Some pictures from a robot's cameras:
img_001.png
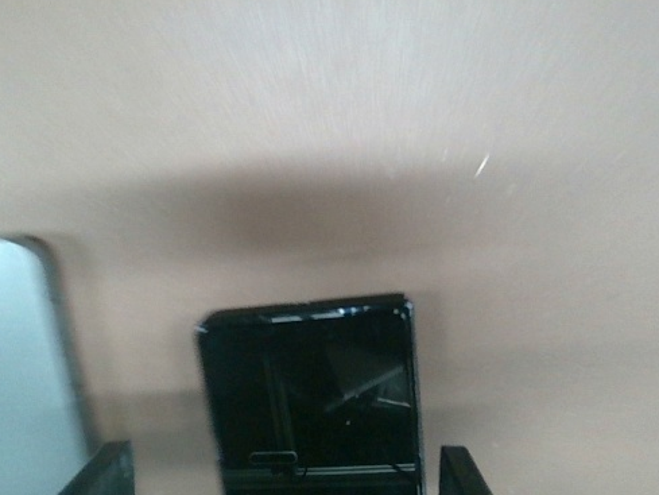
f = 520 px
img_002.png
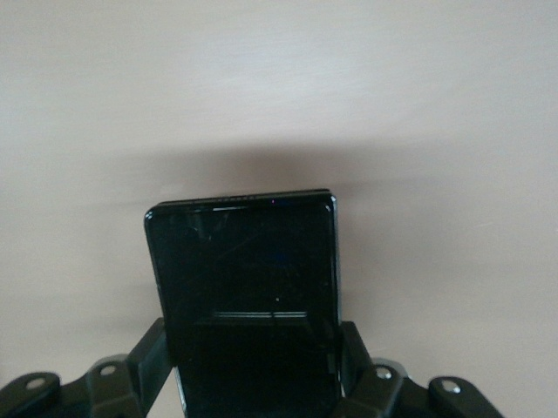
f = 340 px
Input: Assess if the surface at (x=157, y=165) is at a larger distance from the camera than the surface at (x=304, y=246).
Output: yes
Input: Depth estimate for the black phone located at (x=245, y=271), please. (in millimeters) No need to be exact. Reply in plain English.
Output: The camera is 130 millimetres from the black phone located at (x=245, y=271).
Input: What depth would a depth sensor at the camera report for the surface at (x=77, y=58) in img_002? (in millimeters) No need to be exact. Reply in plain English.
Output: Roughly 169 millimetres from the viewpoint.
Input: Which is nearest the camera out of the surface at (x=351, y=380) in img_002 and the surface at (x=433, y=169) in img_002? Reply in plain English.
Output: The closer one is the surface at (x=351, y=380) in img_002.
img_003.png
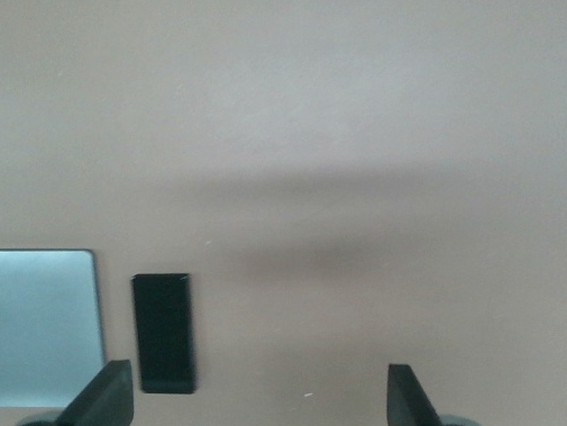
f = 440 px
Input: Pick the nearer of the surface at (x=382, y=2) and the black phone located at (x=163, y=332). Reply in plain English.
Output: The surface at (x=382, y=2), by the look of it.
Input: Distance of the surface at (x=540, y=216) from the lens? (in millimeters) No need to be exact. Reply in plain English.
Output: 501 millimetres or so.
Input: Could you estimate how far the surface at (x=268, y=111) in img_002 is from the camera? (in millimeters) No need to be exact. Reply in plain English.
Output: Roughly 172 millimetres.
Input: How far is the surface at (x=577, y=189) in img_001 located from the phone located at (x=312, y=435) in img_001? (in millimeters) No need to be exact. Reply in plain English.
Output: Close to 116 millimetres.
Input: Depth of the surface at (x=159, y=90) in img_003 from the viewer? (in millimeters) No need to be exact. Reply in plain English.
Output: About 506 millimetres.
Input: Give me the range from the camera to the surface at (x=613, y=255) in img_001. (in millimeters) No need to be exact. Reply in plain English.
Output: Close to 167 millimetres.
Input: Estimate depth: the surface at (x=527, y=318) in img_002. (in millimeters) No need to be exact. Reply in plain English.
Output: About 191 millimetres.
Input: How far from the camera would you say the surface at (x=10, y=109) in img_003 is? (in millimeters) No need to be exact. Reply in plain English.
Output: Around 521 millimetres.
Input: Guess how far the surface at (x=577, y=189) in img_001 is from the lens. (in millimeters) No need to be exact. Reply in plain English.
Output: 163 millimetres from the camera.
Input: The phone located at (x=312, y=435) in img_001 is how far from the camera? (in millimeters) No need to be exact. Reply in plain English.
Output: 170 millimetres from the camera.
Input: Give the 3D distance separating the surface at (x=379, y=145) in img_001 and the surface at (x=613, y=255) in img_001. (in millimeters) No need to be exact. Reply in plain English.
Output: roughly 83 millimetres
